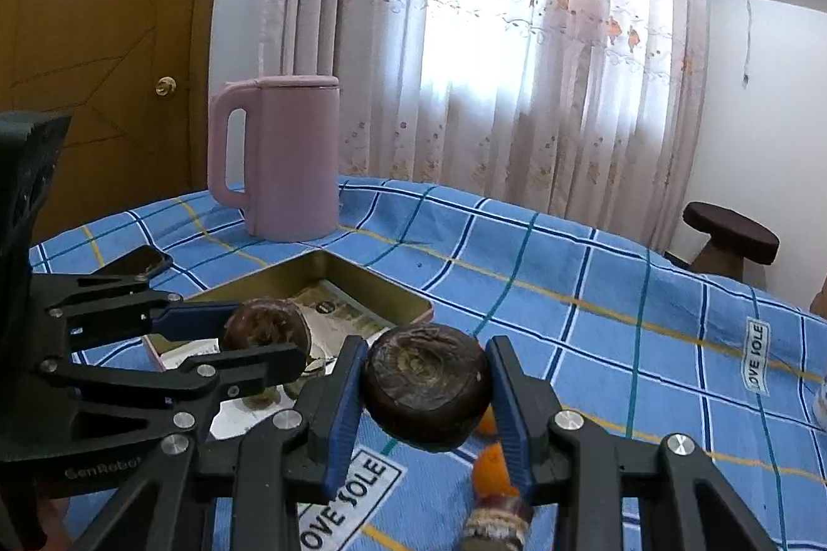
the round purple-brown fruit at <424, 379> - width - 3.7cm.
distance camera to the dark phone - 37.9cm.
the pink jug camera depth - 47.4cm.
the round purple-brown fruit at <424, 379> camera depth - 10.3cm.
